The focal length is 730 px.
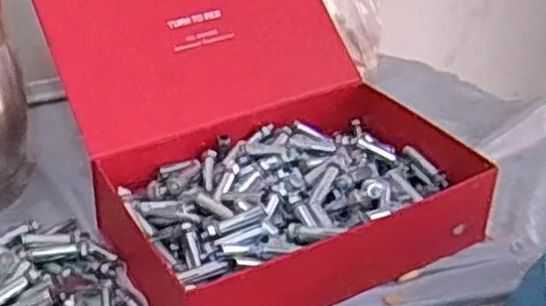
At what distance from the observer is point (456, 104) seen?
0.887m

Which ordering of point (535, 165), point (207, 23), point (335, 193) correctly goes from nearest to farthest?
point (335, 193), point (207, 23), point (535, 165)

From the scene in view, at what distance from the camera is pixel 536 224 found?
0.715 metres

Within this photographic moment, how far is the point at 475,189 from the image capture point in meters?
0.652

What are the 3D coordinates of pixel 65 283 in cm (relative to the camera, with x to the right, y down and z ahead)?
(-17.0, 10.8, 58.7)

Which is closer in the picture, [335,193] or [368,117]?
[335,193]

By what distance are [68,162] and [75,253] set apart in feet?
0.547

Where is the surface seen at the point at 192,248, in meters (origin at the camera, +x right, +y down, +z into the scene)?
(-0.065, 0.077, 0.587)

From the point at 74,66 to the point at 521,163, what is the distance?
1.509ft

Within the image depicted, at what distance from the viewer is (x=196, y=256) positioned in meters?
0.583

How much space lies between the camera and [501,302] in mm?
624

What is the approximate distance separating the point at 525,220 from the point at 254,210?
0.900ft

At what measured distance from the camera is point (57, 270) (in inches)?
23.87

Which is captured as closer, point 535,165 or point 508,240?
point 508,240

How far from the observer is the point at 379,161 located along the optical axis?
2.350 ft

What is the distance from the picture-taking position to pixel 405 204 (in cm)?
65.2

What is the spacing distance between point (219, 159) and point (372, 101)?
0.595ft

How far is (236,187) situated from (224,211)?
39 millimetres

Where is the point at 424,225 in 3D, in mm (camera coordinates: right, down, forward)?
(125, 60, 653)

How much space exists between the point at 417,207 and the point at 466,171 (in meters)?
0.064

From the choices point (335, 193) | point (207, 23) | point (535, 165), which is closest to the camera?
point (335, 193)

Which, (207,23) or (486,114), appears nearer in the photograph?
(207,23)

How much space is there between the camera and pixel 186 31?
0.701 meters
